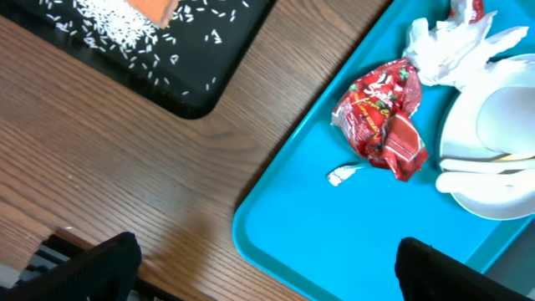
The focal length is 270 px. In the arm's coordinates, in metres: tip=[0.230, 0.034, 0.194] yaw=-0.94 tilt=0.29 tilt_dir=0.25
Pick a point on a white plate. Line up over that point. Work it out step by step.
White plate: at (496, 203)
Spot straight below the gripper: (246, 148)
Gap right in the image: about 0.300 m
Gap up in the image: about -0.068 m
Image right, in the arm's axes = (cos(yaw), sin(yaw)) = (cos(-0.94), sin(-0.94)) = (0.590, -0.808)
Image up, in the arm's axes = (-sin(yaw), cos(yaw)) = (0.808, 0.590)
Move = gap right * image right + gap up * image up = 0.300 * (0.590, -0.808) + (-0.068) * (0.808, 0.590) = (0.122, -0.283) m
Target = tip + move = (0.230, 0.034) + (0.122, -0.283) = (0.352, -0.249) m
Distance to move = sqrt(0.122^2 + (-0.283)^2) = 0.308 m
Lined up before moving (within 0.02 m)? 0.308 >= 0.02, so no
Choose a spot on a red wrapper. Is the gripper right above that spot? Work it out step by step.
Red wrapper: at (381, 99)
Spot straight below the gripper: (246, 148)
Gap right in the image: about 0.138 m
Gap up in the image: about 0.053 m
Image right, in the arm's axes = (cos(yaw), sin(yaw)) = (cos(-0.94), sin(-0.94)) = (0.590, -0.808)
Image up, in the arm's axes = (-sin(yaw), cos(yaw)) = (0.808, 0.590)
Move = gap right * image right + gap up * image up = 0.138 * (0.590, -0.808) + 0.053 * (0.808, 0.590) = (0.124, -0.080) m
Target = tip + move = (0.230, 0.034) + (0.124, -0.080) = (0.354, -0.046) m
Distance to move = sqrt(0.124^2 + (-0.080)^2) = 0.148 m
Lined up (within 0.02 m)? 0.148 >= 0.02, so no
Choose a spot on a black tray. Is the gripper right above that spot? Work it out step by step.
Black tray: at (203, 69)
Spot straight below the gripper: (246, 148)
Gap right in the image: about -0.043 m
Gap up in the image: about 0.081 m
Image right, in the arm's axes = (cos(yaw), sin(yaw)) = (cos(-0.94), sin(-0.94)) = (0.590, -0.808)
Image up, in the arm's axes = (-sin(yaw), cos(yaw)) = (0.808, 0.590)
Move = gap right * image right + gap up * image up = -0.043 * (0.590, -0.808) + 0.081 * (0.808, 0.590) = (0.040, 0.083) m
Target = tip + move = (0.230, 0.034) + (0.040, 0.083) = (0.270, 0.117) m
Distance to move = sqrt(0.040^2 + 0.083^2) = 0.092 m
Lined up (within 0.02 m)? 0.092 >= 0.02, so no
